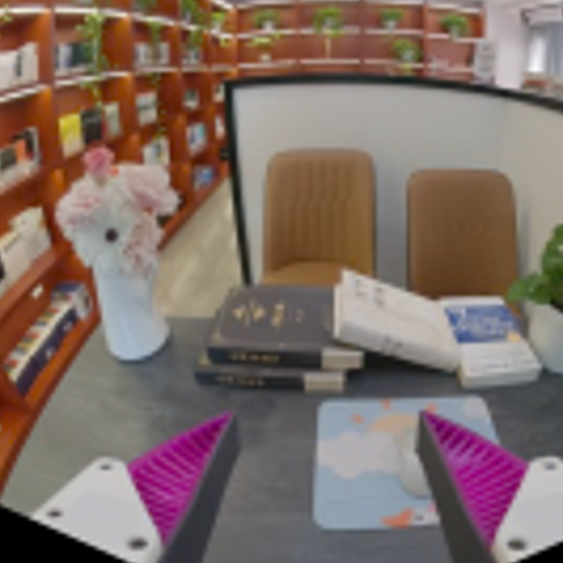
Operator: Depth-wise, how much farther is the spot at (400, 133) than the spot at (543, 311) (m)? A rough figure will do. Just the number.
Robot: 0.85
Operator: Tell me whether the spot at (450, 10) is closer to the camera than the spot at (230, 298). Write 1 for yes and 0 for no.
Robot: 0
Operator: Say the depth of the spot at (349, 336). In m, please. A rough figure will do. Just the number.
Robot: 0.52
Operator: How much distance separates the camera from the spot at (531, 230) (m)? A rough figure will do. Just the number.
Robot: 1.10
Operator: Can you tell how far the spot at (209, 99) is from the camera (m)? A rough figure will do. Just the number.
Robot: 3.68
